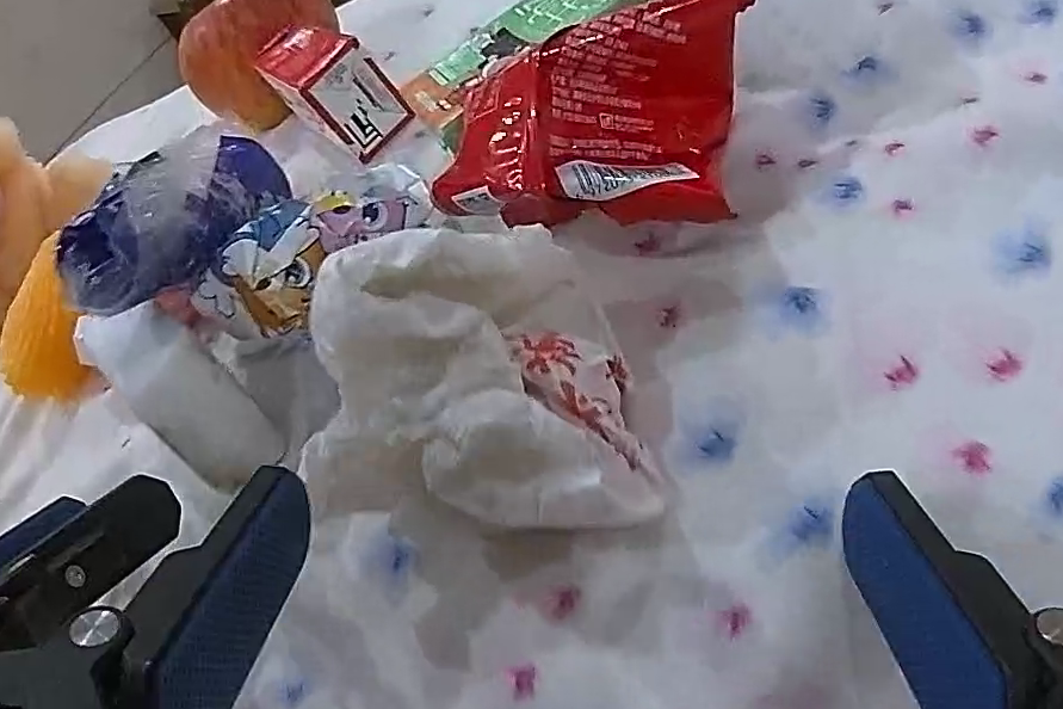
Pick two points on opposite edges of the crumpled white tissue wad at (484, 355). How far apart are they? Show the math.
True size ~ 5.6 cm
Opposite edges: (484, 233), (484, 525)
Size in pixels = 525 - 233 = 292 px
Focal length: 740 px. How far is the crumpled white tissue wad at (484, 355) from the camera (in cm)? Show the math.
Depth = focal length * true size / size in pixels = 740 * 5.6 / 292 = 14.2 cm
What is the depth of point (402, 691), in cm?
13.2
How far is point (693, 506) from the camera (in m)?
0.14
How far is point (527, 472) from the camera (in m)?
0.13
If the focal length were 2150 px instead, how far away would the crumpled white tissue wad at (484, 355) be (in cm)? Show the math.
Depth = focal length * true size / size in pixels = 2150 * 5.6 / 292 = 41.2 cm
